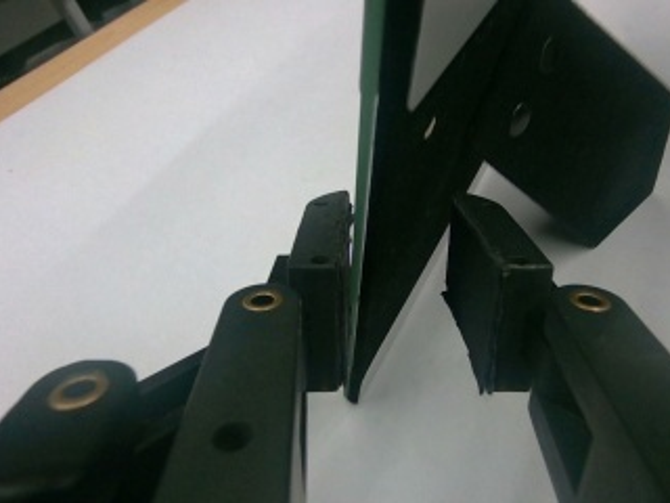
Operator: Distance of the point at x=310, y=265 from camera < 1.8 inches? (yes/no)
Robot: No
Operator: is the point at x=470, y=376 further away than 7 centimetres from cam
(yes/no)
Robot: Yes
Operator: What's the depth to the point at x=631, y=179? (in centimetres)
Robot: Somewhere near 16.9 centimetres.
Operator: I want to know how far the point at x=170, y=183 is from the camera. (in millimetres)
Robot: It's about 258 millimetres away.
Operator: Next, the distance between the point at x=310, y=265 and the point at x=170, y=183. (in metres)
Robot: Looks like 0.200 metres.
